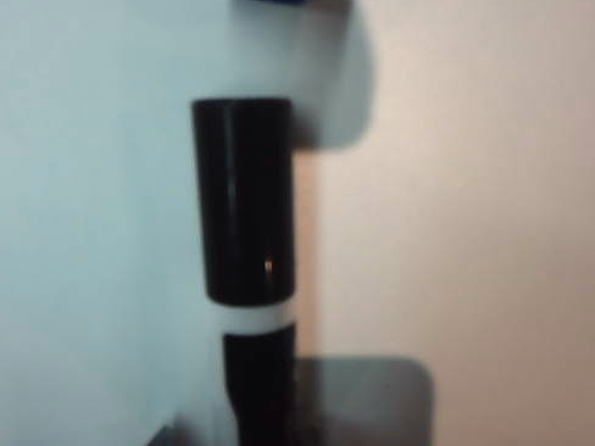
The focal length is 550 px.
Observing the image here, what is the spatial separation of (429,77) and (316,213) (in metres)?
0.030

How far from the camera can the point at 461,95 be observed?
9.4 cm

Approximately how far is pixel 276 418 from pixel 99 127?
5.7 cm

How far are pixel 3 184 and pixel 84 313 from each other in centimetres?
2.6

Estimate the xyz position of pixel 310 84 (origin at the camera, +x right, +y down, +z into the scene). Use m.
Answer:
(0.002, -0.023, 0.092)

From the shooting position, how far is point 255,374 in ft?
0.290

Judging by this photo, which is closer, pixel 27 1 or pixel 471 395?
pixel 27 1

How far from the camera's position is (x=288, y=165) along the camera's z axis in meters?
0.085

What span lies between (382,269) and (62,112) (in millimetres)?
61

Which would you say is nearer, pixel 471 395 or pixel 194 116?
pixel 194 116

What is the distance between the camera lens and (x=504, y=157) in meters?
0.097

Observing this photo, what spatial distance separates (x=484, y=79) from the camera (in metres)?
0.093

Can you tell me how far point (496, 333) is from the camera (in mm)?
105

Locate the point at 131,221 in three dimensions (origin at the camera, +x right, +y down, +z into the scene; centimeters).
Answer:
(-2.9, 0.0, 9.7)

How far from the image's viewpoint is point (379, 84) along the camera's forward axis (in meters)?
0.093

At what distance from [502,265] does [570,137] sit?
0.082 feet

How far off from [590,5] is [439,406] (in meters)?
0.076

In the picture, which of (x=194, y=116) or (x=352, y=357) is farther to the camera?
(x=352, y=357)

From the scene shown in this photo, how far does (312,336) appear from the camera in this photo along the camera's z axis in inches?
4.07

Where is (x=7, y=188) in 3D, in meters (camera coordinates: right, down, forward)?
(-0.049, -0.006, 0.094)

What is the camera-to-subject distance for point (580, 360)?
10.7 cm
